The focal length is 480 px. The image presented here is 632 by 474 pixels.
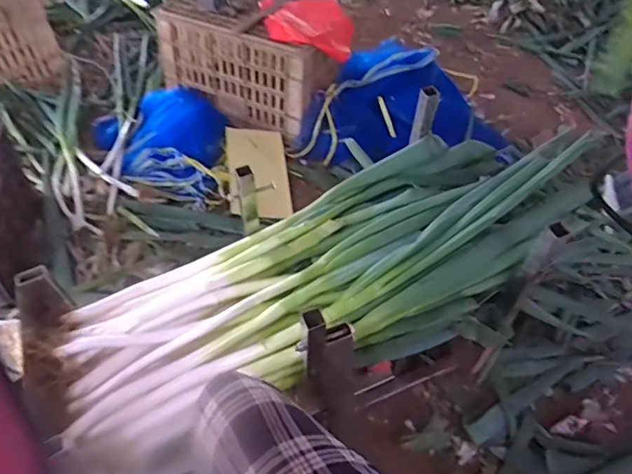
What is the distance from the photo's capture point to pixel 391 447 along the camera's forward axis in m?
0.936

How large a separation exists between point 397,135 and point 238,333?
831 mm

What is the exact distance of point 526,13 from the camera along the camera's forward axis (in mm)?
2022

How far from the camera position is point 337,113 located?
1.384 m

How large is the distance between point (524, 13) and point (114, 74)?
1694 millimetres

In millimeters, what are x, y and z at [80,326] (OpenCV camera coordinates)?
(-377, 141, 778)

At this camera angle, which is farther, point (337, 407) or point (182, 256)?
point (182, 256)

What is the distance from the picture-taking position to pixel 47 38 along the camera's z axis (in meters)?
1.464

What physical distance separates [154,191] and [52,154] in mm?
338

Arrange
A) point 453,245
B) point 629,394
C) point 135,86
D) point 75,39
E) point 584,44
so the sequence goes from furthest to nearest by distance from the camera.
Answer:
point 584,44
point 75,39
point 135,86
point 629,394
point 453,245

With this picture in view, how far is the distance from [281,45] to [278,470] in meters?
1.055

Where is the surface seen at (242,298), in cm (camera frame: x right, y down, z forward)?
(-11.6, 9.5, 77.2)

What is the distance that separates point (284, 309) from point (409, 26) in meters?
1.728

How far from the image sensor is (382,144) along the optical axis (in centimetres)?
138.0

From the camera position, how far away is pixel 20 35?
1408mm

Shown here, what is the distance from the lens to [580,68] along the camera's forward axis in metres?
1.887

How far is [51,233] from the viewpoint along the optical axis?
1128mm

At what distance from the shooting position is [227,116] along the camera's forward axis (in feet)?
4.791

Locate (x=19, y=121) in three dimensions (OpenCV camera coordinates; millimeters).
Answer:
(-884, -347, 1410)

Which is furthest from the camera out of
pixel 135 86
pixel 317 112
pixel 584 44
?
pixel 584 44

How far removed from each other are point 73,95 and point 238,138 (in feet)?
1.833

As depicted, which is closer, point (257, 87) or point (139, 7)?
point (257, 87)

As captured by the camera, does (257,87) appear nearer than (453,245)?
No
